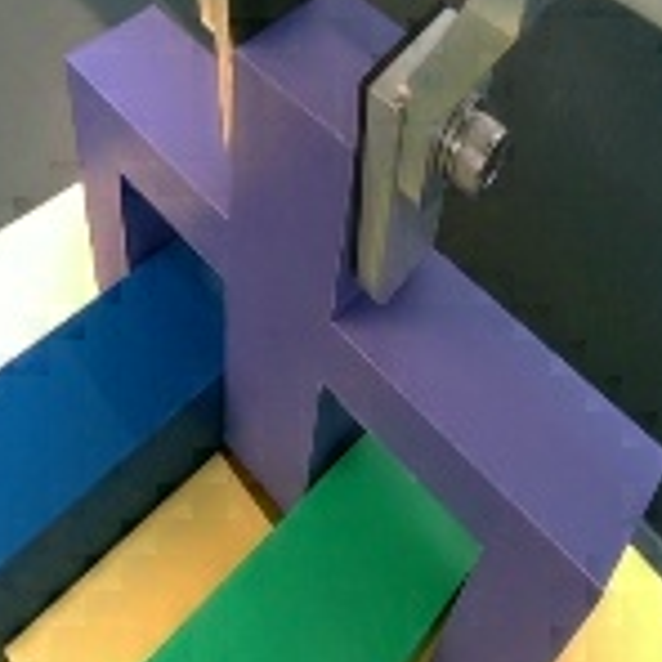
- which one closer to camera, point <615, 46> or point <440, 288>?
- point <440, 288>
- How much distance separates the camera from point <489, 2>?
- about 4.1 in
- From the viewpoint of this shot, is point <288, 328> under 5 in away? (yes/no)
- no
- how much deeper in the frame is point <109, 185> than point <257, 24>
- about 2.2 in
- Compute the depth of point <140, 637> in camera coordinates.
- about 6.9 in
